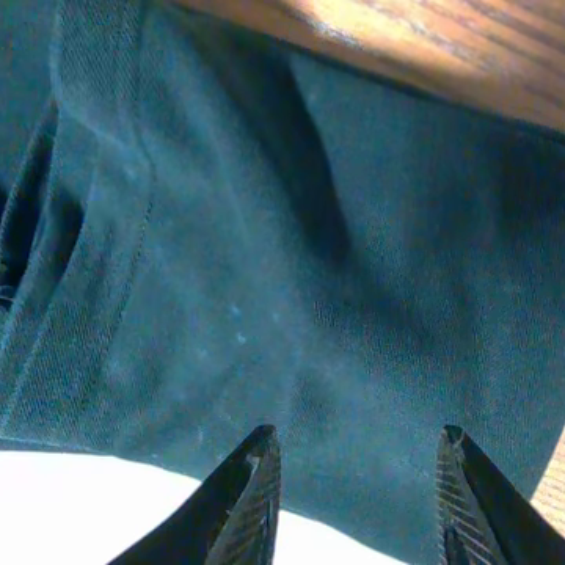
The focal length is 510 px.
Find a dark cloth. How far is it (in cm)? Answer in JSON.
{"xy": [209, 240], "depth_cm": 15.0}
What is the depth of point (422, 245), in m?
0.147
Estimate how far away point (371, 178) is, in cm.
14.7
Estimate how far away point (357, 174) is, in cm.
14.7
